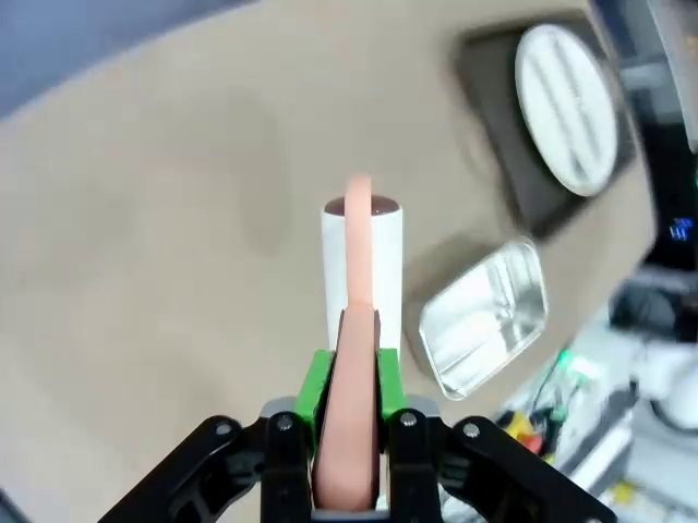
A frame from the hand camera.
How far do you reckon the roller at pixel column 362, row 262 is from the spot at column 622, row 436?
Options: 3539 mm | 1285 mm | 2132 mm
1285 mm
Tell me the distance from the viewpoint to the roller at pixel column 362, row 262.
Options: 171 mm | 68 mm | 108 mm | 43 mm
171 mm
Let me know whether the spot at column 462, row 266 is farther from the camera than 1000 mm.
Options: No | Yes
No
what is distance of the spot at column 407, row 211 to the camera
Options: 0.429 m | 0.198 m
0.429 m
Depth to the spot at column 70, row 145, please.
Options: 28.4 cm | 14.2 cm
28.4 cm
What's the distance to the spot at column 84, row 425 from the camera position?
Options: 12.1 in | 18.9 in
12.1 in
